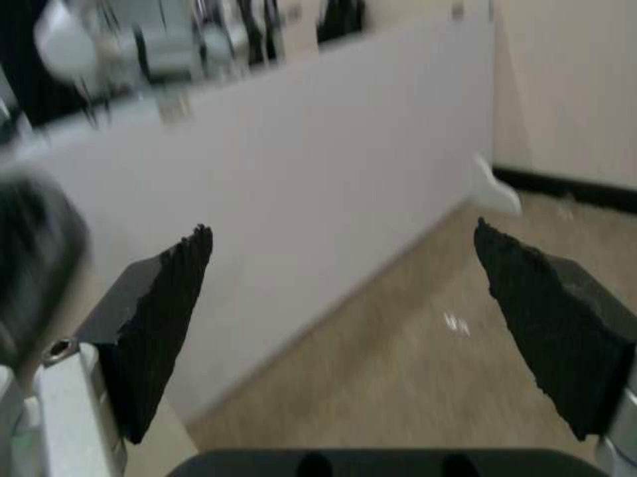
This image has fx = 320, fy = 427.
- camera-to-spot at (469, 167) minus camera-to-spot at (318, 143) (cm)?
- 32.2 centimetres.
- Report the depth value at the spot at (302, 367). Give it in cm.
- 67.0 centimetres.
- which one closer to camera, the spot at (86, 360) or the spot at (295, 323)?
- The spot at (86, 360).
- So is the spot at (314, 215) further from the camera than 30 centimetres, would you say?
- Yes.
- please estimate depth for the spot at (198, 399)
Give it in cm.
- 58.5 centimetres.
